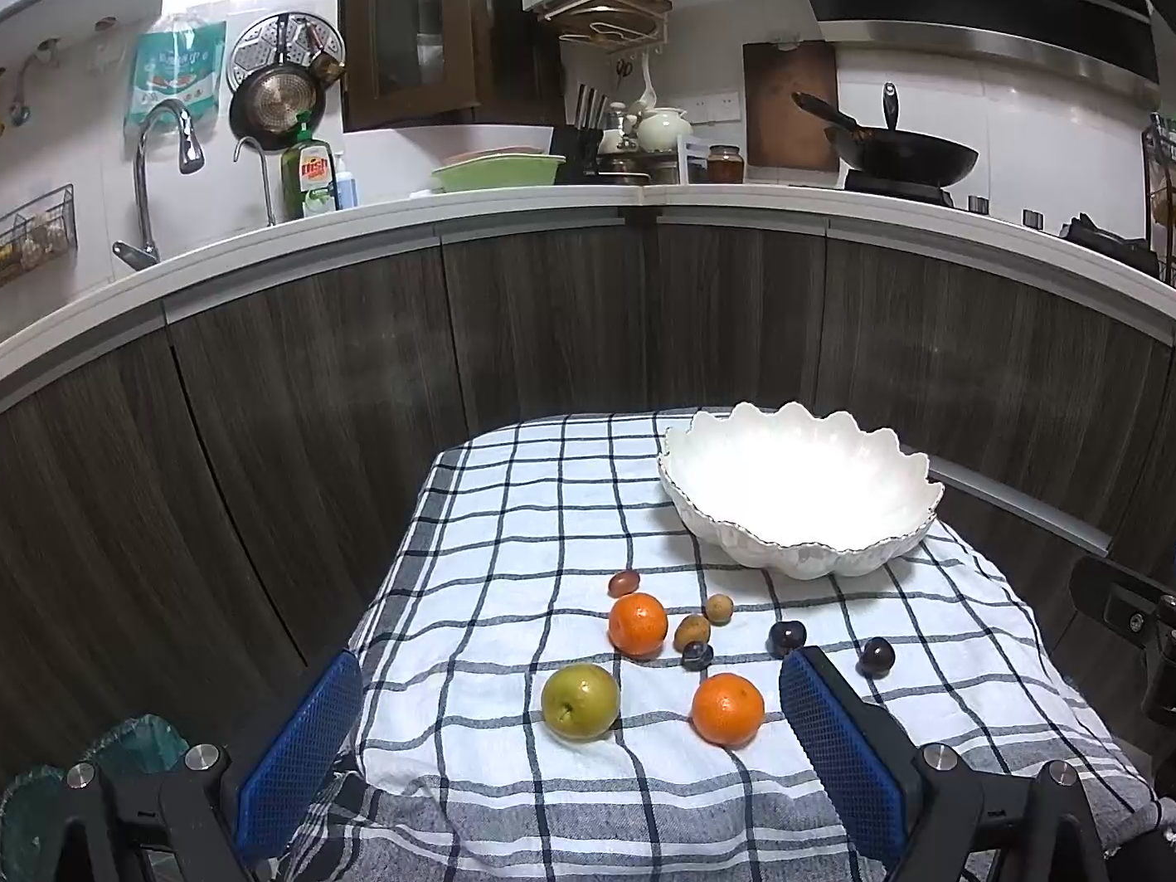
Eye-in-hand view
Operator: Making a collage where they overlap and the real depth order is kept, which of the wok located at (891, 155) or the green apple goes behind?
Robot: the wok
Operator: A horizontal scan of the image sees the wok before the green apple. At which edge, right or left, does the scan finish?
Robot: left
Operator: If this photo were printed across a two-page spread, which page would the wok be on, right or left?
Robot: right
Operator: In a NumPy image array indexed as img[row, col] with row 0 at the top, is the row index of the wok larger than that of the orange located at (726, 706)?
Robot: no
